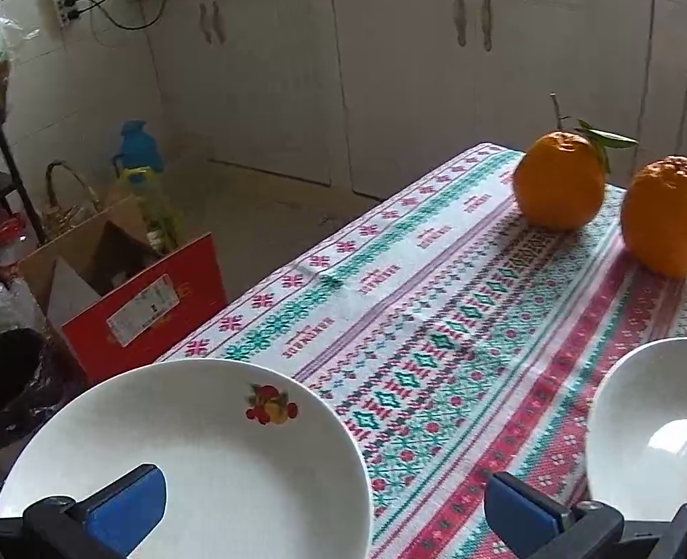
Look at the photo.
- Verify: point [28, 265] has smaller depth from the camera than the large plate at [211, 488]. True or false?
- false
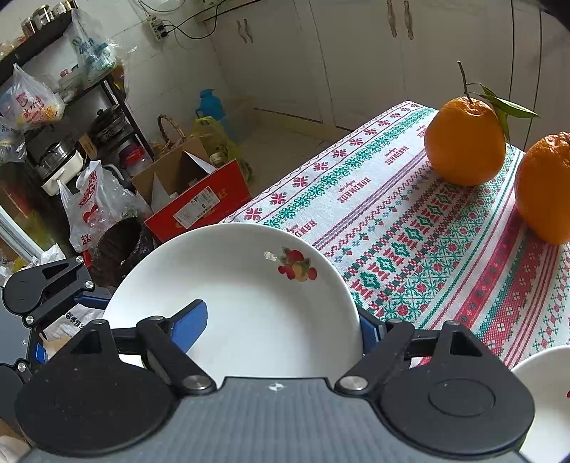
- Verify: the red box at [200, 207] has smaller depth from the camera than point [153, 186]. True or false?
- true
